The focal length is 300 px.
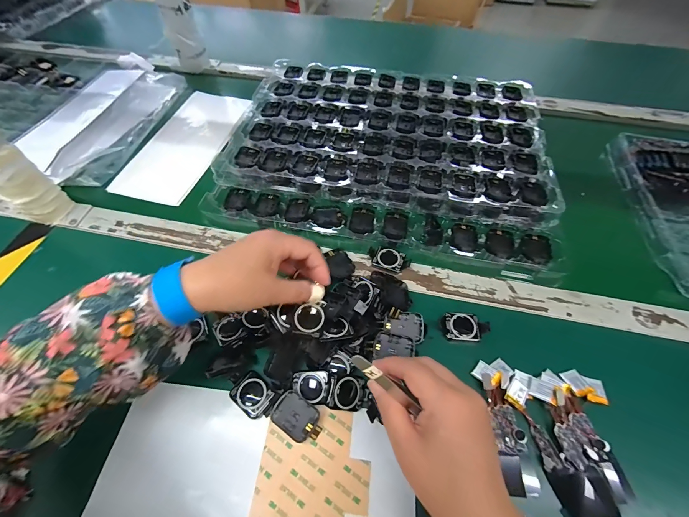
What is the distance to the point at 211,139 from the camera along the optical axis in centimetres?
60.1

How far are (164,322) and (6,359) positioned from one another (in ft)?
0.30

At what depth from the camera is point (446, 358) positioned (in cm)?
32.8

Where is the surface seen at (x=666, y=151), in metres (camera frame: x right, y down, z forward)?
(0.526, -0.175, 0.488)

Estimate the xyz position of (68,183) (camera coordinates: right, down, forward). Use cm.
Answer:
(-43.4, -11.8, 46.9)

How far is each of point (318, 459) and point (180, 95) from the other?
2.310 feet

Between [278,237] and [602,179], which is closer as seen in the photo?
[278,237]

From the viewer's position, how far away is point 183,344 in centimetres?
25.7

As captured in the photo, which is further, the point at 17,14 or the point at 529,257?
the point at 17,14

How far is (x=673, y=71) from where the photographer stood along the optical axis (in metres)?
1.25

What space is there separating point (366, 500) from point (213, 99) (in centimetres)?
72.9

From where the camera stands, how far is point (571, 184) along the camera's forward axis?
58.7cm

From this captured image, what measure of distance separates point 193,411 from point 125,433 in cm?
6.4

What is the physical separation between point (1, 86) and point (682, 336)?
122.2 cm

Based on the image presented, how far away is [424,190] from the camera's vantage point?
42.6cm

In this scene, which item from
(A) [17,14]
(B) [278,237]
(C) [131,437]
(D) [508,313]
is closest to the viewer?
(B) [278,237]

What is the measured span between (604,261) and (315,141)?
529mm

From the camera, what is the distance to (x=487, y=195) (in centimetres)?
41.9

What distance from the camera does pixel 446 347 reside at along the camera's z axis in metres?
0.33

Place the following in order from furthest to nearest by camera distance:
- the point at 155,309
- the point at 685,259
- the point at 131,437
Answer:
the point at 685,259
the point at 131,437
the point at 155,309

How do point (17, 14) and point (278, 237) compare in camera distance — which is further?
point (17, 14)

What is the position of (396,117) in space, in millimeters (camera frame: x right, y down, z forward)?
(90, -244, 515)

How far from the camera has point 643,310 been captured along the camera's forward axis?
35.9 centimetres
